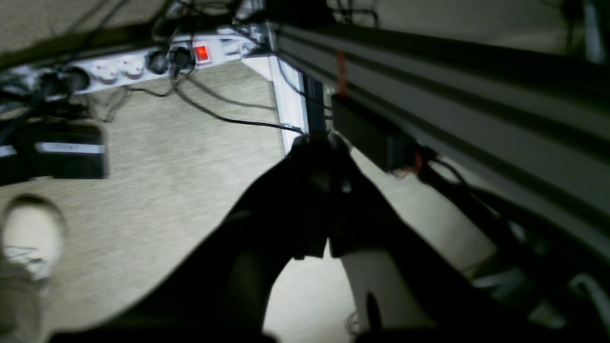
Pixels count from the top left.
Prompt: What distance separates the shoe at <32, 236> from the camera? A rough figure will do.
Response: 60 centimetres

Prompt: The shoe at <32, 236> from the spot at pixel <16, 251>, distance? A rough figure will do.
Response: 4 centimetres

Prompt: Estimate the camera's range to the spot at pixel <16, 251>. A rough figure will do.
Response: 58 centimetres

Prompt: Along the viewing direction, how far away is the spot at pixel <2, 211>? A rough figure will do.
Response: 59 centimetres

